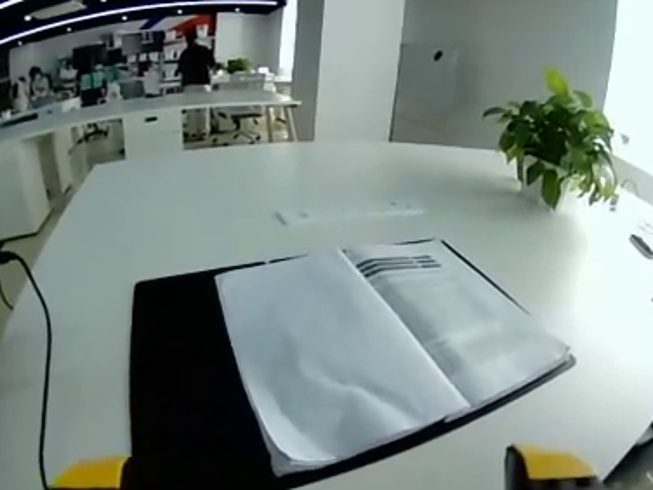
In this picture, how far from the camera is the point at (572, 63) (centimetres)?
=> Around 200.2 cm.
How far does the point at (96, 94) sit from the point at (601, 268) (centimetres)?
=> Somewhere around 597.8 cm.
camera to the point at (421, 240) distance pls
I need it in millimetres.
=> The depth is 617 mm.
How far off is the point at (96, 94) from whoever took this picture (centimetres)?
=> 438.3 cm from the camera.
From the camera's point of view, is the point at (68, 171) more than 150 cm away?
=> Yes
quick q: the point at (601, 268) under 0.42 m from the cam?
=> No
